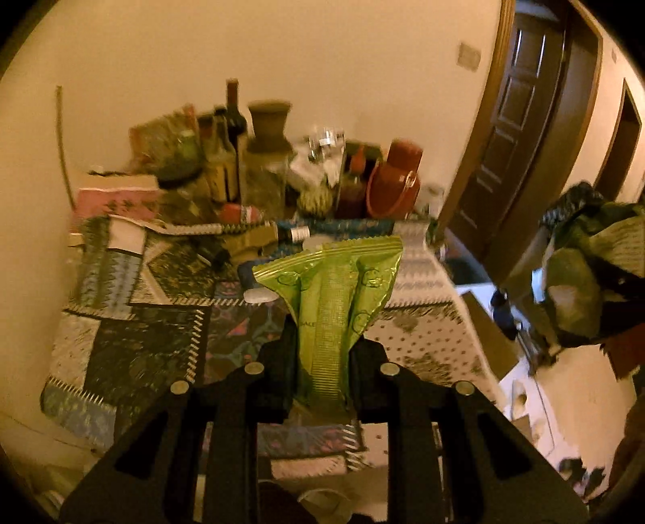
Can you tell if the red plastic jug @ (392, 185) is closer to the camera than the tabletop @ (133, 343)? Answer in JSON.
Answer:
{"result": false}
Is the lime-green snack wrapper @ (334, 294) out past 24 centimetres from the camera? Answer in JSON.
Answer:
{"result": false}
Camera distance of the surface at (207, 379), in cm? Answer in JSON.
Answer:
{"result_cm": 26.6}
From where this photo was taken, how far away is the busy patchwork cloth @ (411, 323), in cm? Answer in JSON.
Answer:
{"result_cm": 36.5}
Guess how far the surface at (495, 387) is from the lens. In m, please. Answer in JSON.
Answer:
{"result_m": 0.282}
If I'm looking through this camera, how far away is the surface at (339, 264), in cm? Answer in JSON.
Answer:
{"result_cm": 11.0}
